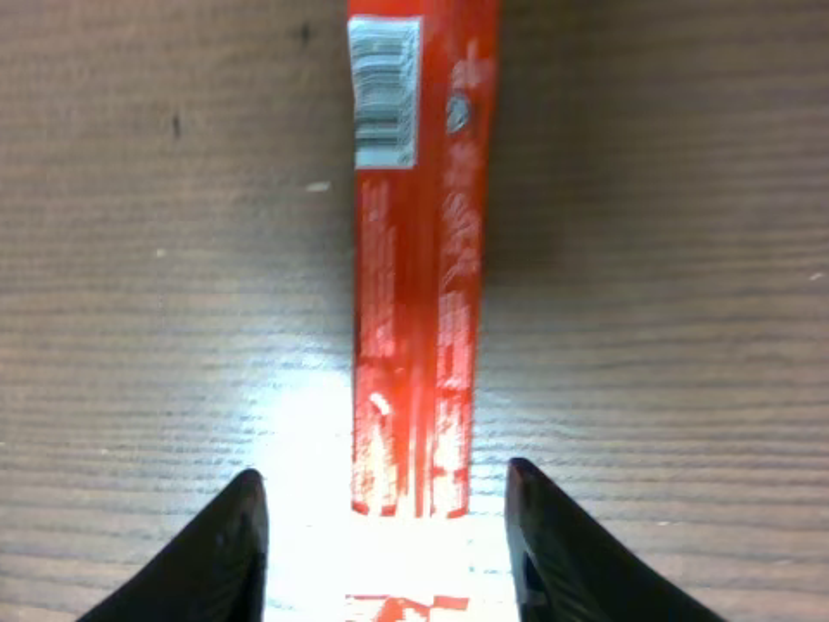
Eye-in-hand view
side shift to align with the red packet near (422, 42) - right: 10 millimetres
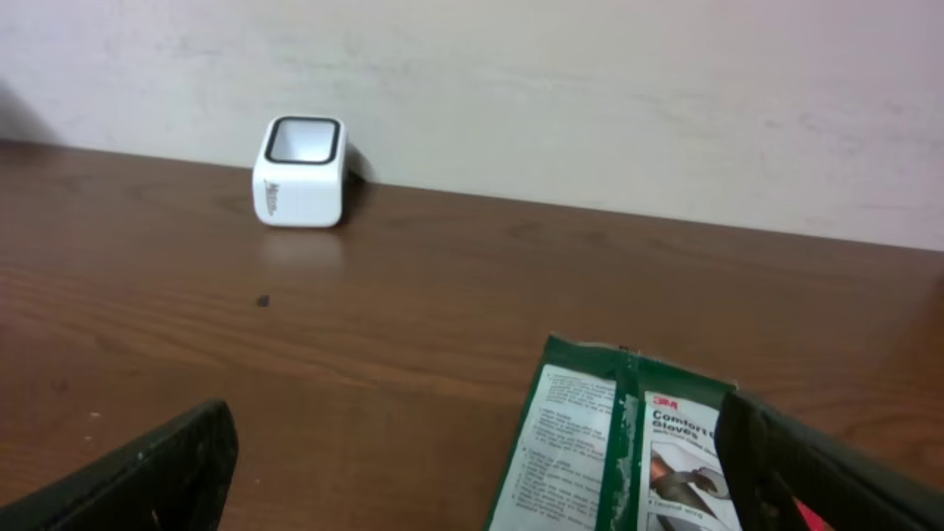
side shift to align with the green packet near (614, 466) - right: 81 millimetres
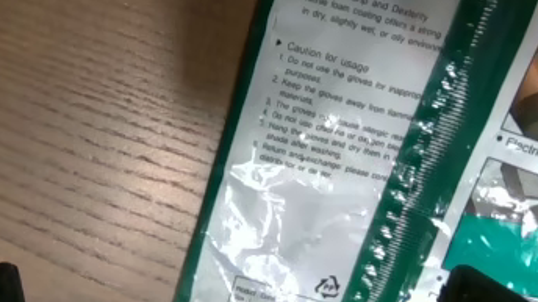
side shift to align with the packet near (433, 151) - right: 64 millimetres
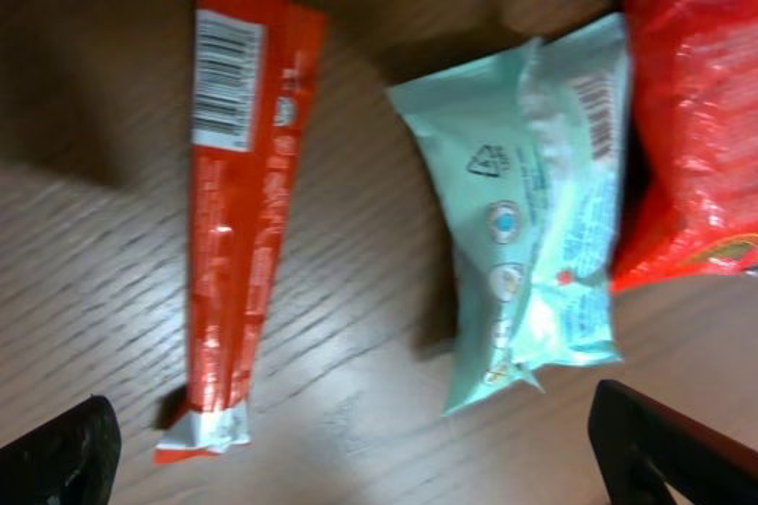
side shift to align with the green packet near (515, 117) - right: 51 millimetres
